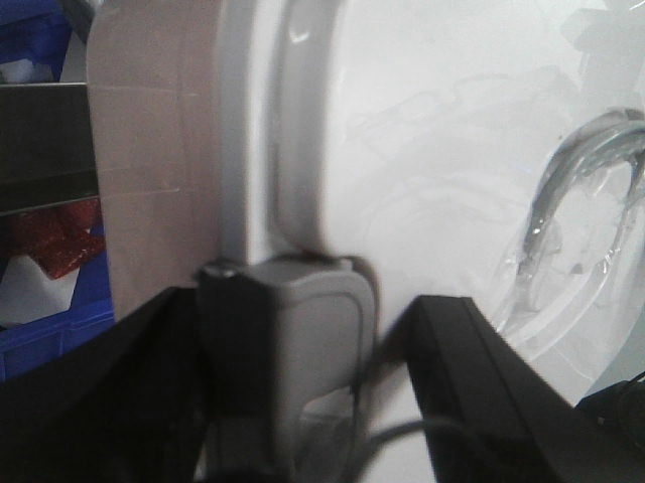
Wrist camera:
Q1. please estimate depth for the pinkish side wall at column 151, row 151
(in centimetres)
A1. 10

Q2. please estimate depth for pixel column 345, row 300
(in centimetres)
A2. 9

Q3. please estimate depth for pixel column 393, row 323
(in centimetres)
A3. 11

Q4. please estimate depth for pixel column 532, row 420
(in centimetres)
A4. 7

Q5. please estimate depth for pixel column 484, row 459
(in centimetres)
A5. 7

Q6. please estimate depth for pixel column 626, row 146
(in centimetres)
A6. 16

